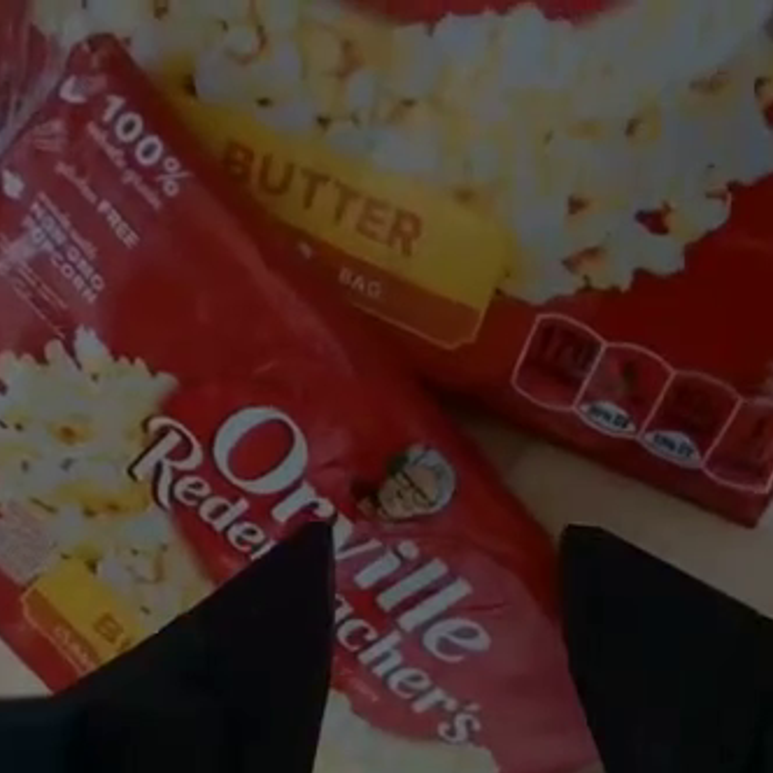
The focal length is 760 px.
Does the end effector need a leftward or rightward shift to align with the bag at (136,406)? Left
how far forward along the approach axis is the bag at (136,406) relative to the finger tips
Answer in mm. ~19 mm
